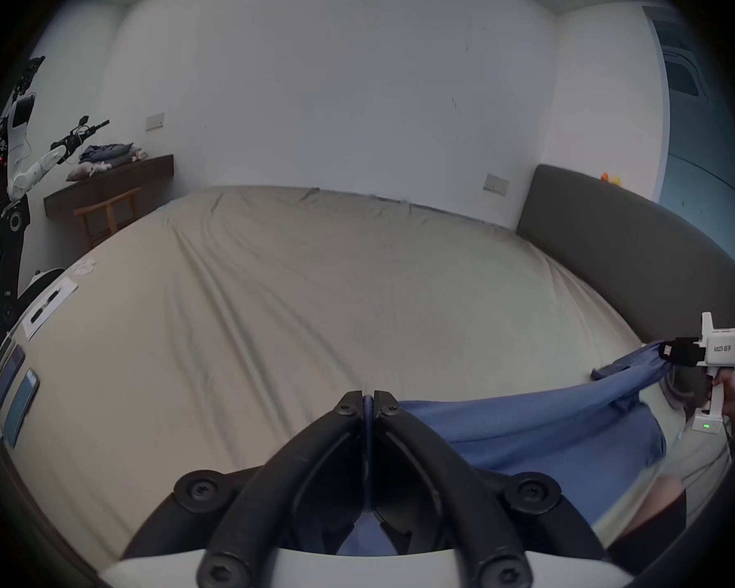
[request] The spot at pixel 406,329 or the spot at pixel 472,160: which one is nearer the camera?
a: the spot at pixel 406,329 b: the spot at pixel 472,160
[reply] a
[request] Which of the spot at pixel 395,328 and the spot at pixel 276,192 is the camera farther from?
a: the spot at pixel 395,328 b: the spot at pixel 276,192
[reply] b
[request] Is the spot at pixel 291,198 less than 60 inches from the camera?
a: Yes b: No
[reply] a
[request] Is the spot at pixel 278,393 at less than 20 inches from the camera?
a: Yes b: No
[reply] a
[request] Not the pixel distance, the real one: how far is the spot at pixel 472,160 from the spot at pixel 276,192?
a: 20 inches b: 43 inches c: 94 inches
[reply] b
[request] How far is the spot at pixel 519,149 from where the picture was taken?
a: 29 inches b: 41 inches
[reply] b
